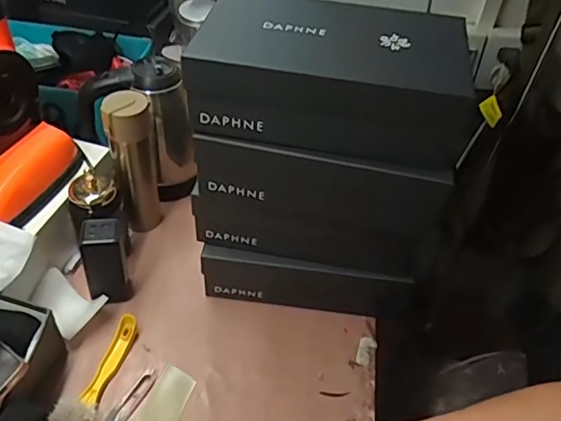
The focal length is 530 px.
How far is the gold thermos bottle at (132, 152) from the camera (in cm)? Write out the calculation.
Opposite edges: (123, 90), (142, 232)
True size ≈ 22.6 cm
Apparent size = √((142 − 123)² + (232 − 90)²) = 143 px
Depth = focal length × true size ÷ apparent size = 530 × 22.6 ÷ 143 = 83.8 cm
